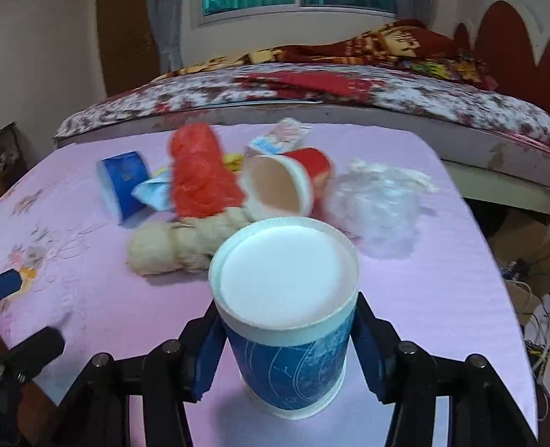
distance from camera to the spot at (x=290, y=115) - 521 mm
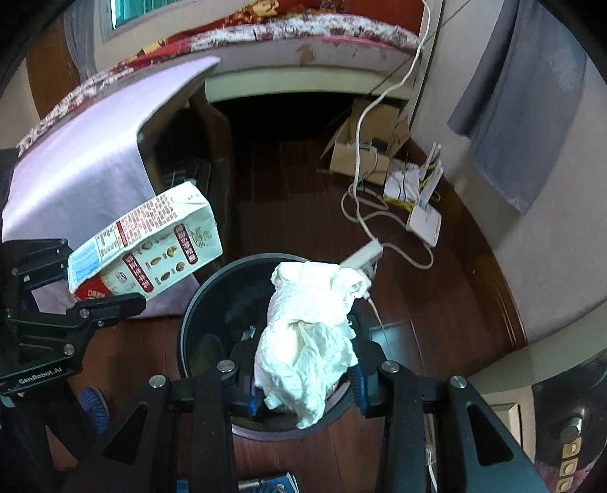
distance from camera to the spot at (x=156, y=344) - 461 mm
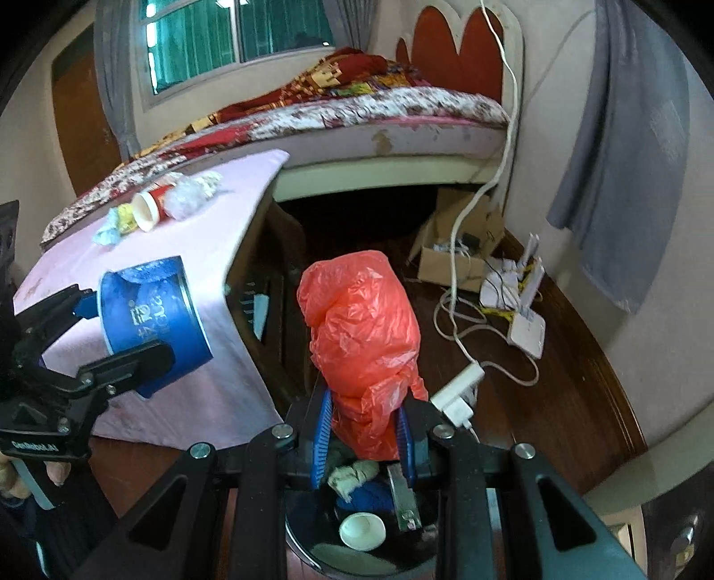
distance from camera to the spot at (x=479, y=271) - 752 mm
